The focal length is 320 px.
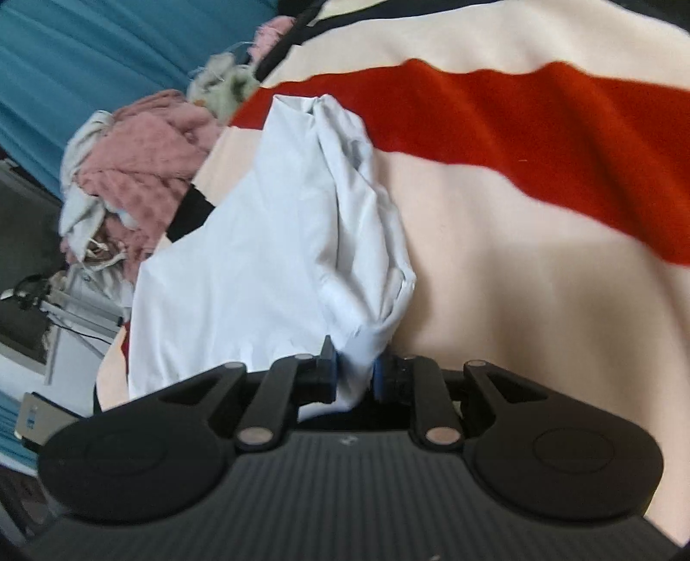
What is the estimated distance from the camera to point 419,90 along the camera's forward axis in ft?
0.633

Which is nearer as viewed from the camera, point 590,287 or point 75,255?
point 590,287

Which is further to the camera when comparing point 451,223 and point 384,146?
point 384,146

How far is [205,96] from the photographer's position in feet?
2.889

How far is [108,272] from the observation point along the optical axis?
0.844 m

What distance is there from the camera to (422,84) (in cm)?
19.2

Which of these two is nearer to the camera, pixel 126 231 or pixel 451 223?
pixel 451 223

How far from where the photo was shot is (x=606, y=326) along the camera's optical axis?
0.084 meters

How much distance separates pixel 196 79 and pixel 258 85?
1.388 ft

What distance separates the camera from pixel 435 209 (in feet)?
0.521

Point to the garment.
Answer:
[259, 242]

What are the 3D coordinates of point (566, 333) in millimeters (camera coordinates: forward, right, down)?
(95, 78, 24)

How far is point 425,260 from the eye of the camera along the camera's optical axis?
0.501ft

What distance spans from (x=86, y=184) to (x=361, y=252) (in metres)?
1.008

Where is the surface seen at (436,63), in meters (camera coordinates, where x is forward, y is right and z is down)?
(0.192, 0.062, -0.148)

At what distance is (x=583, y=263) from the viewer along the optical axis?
0.319 ft

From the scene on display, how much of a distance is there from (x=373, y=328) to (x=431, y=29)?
25.8 centimetres

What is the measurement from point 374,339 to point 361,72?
0.251m
